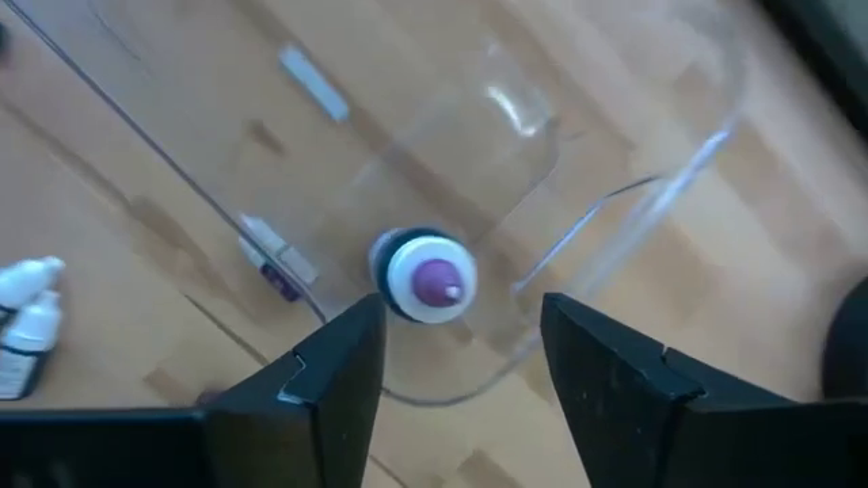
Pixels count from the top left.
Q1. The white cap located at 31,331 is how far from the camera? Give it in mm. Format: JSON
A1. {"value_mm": 195}

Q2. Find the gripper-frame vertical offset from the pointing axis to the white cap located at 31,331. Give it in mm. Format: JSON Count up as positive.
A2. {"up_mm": -50}

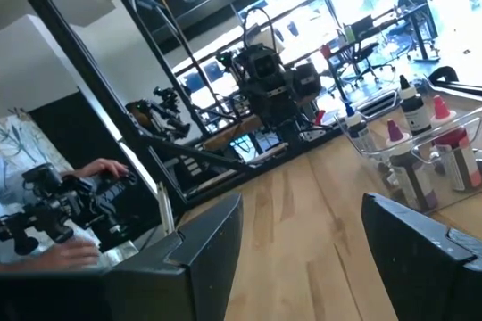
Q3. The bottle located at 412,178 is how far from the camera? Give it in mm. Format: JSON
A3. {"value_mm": 341}

